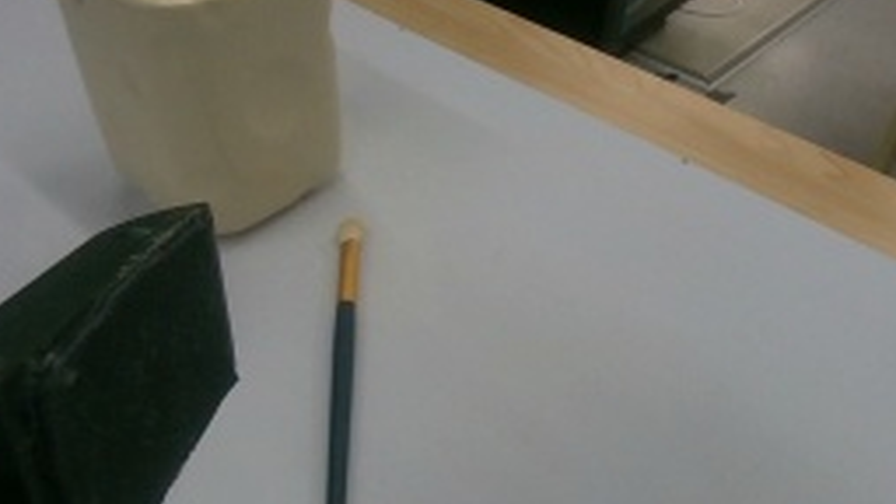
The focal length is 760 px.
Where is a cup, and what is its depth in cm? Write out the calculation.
Pixel: (225, 92)
Edge pixels: (90, 97), (326, 30)
Size in the image = sqrt((326 - 90)^2 + (97 - 30)^2) = 245 px
Real size ≈ 9.5 cm
Depth = focal length * real size / size in the image = 760 * 9.5 / 245 = 29.5 cm
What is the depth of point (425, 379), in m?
0.280
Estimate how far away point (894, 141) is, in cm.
159.2
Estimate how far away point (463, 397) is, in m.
0.275
